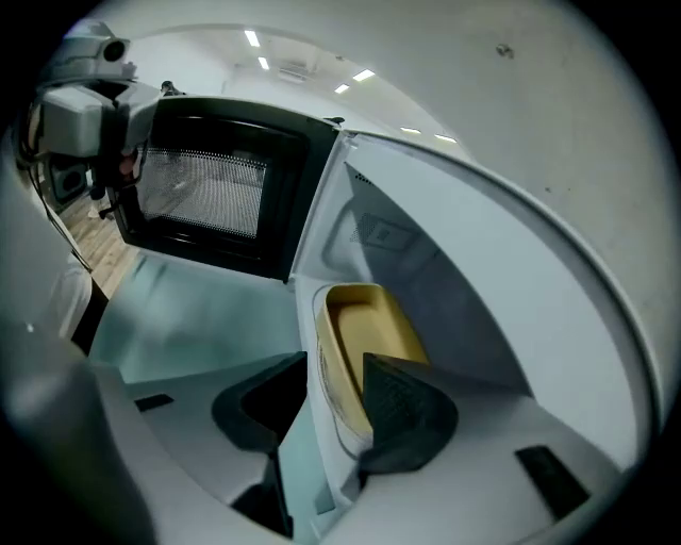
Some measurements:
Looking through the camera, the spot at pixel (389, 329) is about 8.3 in away.
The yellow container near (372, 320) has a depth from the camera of 8.7 in.
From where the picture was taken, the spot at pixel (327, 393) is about 6.4 in away.
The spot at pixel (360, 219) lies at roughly 8.3 in from the camera.
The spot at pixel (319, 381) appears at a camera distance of 6.8 in.
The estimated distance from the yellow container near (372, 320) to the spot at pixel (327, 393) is 4.4 in.
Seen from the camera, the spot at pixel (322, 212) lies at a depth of 7.3 in.
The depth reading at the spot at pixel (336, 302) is 8.3 in.
